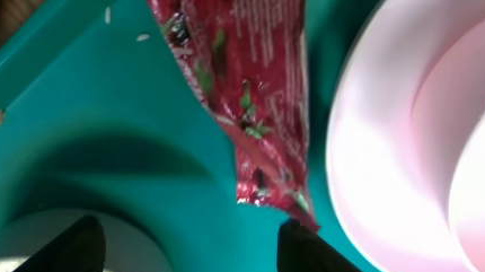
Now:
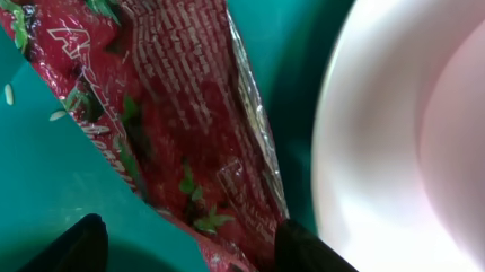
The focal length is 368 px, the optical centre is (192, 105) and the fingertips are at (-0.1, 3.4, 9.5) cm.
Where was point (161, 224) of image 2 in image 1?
[206, 132]
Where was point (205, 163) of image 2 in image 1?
[260, 88]
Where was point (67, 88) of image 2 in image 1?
[167, 16]
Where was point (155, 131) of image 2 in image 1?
[232, 58]
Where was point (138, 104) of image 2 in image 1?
[226, 36]
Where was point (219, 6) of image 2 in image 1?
out of view
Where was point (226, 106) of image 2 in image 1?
[285, 48]
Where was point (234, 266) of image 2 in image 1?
[259, 171]
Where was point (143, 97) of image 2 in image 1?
[231, 32]
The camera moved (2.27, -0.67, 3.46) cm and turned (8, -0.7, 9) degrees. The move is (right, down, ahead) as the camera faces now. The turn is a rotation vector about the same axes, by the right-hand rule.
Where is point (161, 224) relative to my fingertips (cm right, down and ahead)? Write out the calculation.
Match in image 1: (206, 132)
Lens distortion: small
Without the rotation = (206, 132) rotated by (-8, 0.7, -9) degrees = (219, 181)
Disparity in x = 219 - 161 = 58 px
Pixels from centre = 219 - 192 = 27 px
Depth = (focal length · move right - pixels from centre · move ahead) / disparity = (368 · 2.27 - 27 · 3.46) / 58 = (835.36 - 93.42) / 58 = 741.94 / 58 = 12.8 cm
Right of the camera = (x - centre x) · depth / focal length = (161 - 192) · 12.8 / 368 = -1.1 cm
Down from the camera = (y - centre y) · depth / focal length = (224 - 105) · 12.8 / 368 = 4.1 cm
From the fingertips = (right, down, depth) - fingertips = (-1.1, 4.1, 12.8) - (-0.1, 3.4, 9.5) = (-1.0, 0.7, 3.3) cm
If I closed now, would that point be between the fingertips? no
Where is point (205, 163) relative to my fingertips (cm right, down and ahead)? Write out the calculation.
Match in image 1: (260, 88)
Lens distortion: small
Without the rotation = (260, 88) rotated by (-8, 0.7, -9) degrees = (265, 128)
Disparity in x = 265 - 205 = 60 px
Pixels from centre = 265 - 192 = 73 px
Depth = (focal length · move right - pixels from centre · move ahead) / disparity = (368 · 2.27 - 73 · 3.46) / 60 = (835.36 - 252.58) / 60 = 582.78 / 60 = 9.7 cm
Right of the camera = (x - centre x) · depth / focal length = (205 - 192) · 9.7 / 368 = 0.3 cm
Down from the camera = (y - centre y) · depth / focal length = (163 - 105) · 9.7 / 368 = 1.5 cm
From the fingertips = (right, down, depth) - fingertips = (0.3, 1.5, 9.7) - (-0.1, 3.4, 9.5) = (0.4, -1.9, 0.2) cm
If I closed now, would that point be between the fingertips? maybe
